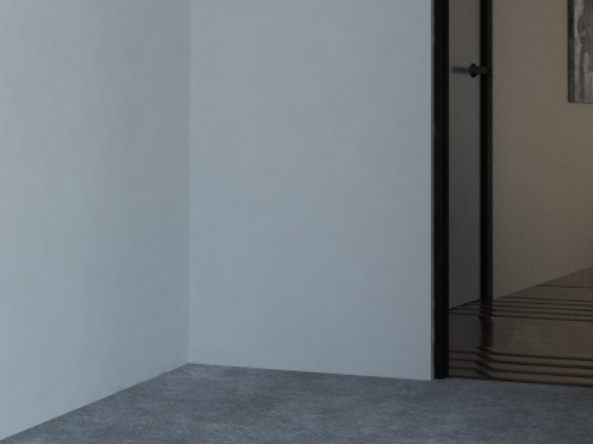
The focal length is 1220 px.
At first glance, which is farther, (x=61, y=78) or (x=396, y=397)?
(x=396, y=397)

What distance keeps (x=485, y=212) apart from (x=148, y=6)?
215 centimetres

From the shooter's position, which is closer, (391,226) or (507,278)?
(391,226)

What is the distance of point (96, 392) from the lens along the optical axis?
3.30 m

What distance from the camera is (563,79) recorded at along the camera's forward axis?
5.91 meters

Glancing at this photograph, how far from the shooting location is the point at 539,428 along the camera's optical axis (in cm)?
298

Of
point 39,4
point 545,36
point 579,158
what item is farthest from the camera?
point 579,158

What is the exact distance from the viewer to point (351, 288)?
3.60m

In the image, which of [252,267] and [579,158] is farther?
[579,158]

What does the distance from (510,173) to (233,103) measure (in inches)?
77.6

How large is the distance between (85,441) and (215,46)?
1345mm

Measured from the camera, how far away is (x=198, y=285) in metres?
3.78

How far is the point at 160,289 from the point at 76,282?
1.52 feet

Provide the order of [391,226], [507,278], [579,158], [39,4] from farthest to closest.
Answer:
1. [579,158]
2. [507,278]
3. [391,226]
4. [39,4]

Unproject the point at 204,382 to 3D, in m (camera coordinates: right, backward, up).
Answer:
(-0.26, -3.53, -0.45)

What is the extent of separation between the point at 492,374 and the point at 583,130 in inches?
114

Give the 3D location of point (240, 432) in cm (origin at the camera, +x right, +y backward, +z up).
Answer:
(-13, -296, -49)

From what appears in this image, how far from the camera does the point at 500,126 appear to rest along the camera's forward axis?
17.0ft

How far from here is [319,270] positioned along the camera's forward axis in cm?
364

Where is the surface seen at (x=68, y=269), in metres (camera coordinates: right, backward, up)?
(-0.58, -3.14, -0.12)

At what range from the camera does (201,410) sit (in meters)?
3.19

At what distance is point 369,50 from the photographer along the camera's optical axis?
353cm

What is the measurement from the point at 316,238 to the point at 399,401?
597 mm
